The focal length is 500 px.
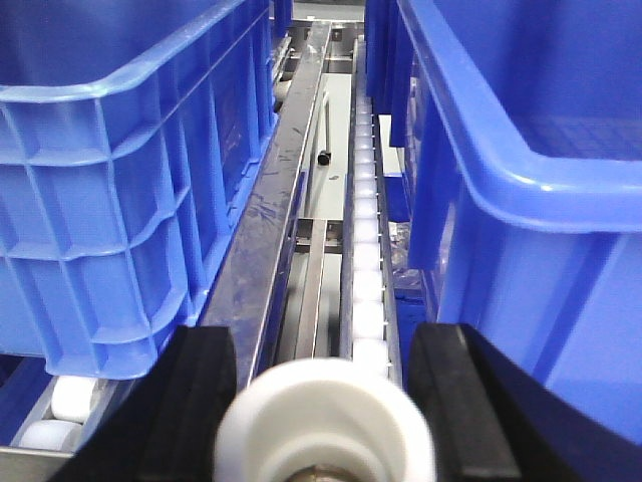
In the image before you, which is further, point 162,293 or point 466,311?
point 162,293

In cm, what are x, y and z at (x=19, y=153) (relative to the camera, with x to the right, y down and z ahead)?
(-12.1, -2.9, 20.4)

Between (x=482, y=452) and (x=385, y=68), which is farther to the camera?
(x=385, y=68)

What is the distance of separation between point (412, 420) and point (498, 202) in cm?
7.8

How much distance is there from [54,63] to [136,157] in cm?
43.5

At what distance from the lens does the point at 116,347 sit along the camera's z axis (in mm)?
278

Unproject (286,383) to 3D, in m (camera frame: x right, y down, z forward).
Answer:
(-0.006, 0.028, 0.090)

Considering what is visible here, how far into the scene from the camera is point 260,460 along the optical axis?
87mm

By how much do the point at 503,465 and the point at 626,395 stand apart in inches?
6.71

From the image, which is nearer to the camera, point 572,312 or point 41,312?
point 572,312

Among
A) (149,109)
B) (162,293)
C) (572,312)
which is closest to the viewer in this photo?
(572,312)

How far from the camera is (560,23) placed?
20.18 inches

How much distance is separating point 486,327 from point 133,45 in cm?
53.4

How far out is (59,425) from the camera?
304 millimetres

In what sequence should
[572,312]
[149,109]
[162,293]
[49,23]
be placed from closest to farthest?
[572,312] → [149,109] → [162,293] → [49,23]

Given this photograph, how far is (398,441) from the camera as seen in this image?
0.268 feet

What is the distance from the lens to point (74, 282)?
24.8cm

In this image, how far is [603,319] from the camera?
172mm

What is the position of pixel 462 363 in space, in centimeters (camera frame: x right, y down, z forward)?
(2.7, 2.5, 9.2)

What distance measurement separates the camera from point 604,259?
0.503 ft

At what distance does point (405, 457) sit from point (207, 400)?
0.03 metres

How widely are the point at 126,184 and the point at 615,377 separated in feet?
0.72

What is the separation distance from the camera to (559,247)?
0.16 m
